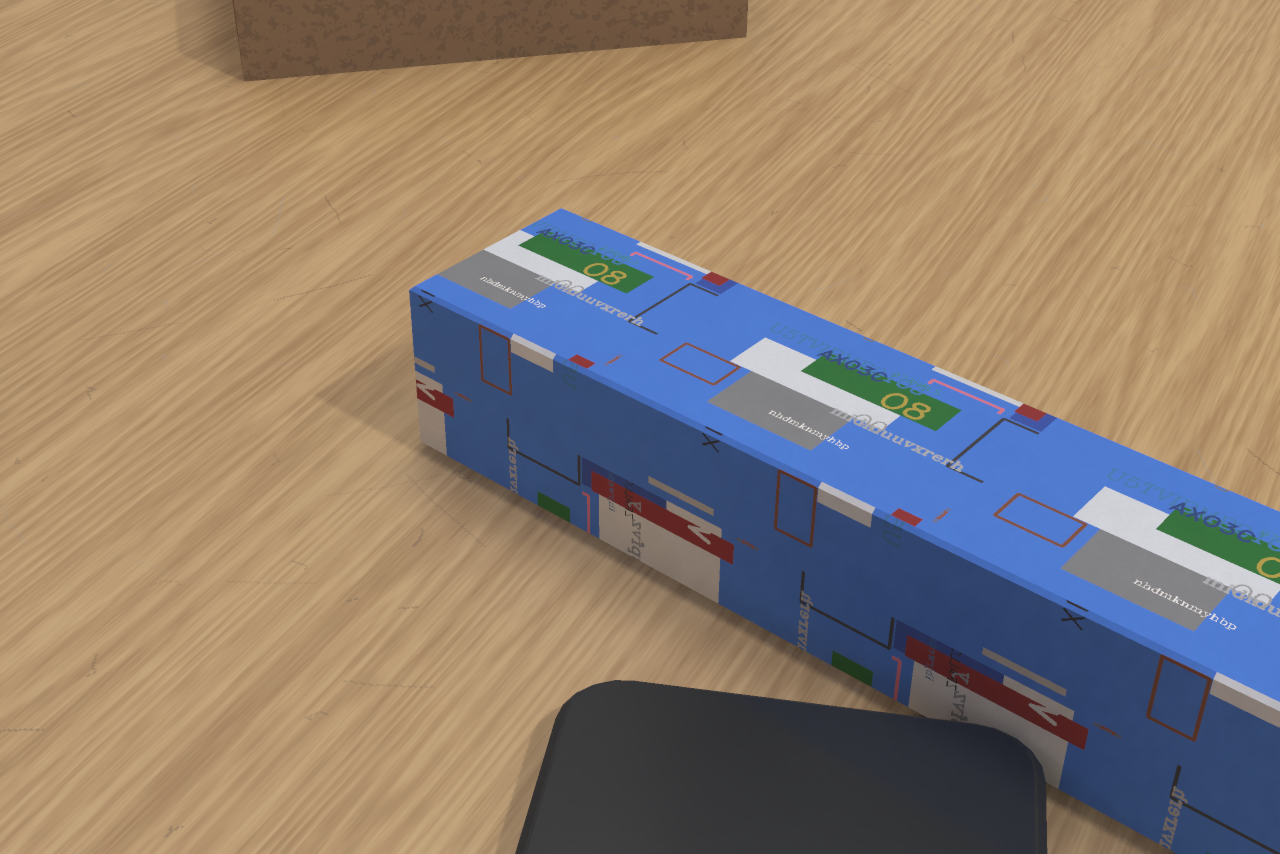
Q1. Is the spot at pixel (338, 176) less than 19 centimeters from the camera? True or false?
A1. False

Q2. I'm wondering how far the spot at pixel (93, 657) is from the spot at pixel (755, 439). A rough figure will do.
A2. About 12 centimeters.

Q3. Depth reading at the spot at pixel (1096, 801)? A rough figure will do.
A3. The spot at pixel (1096, 801) sits about 27 centimeters away.

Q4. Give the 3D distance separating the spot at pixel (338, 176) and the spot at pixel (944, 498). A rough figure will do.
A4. approx 22 centimeters

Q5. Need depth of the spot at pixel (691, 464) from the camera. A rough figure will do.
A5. The depth is 30 centimeters.

